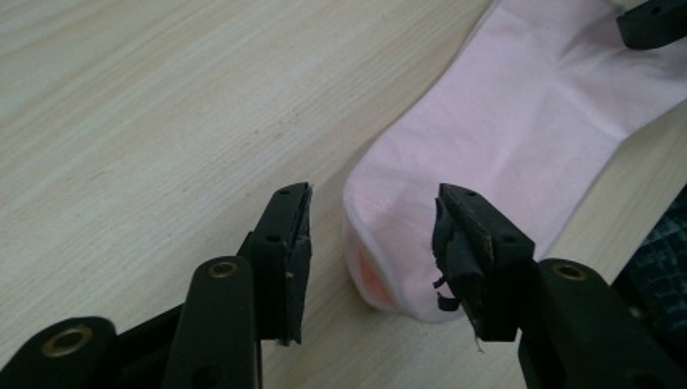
Operator: How far off is the sock near (486, 146) from the spot at (537, 299)?
Robot: about 4.2 inches
Operator: Tell me the distance from the camera to the sock near (486, 146).
Robot: about 6.4 inches
Operator: For my depth test, please say which of the spot at (75, 122) and the spot at (472, 34) is the farther object.
Robot: the spot at (472, 34)
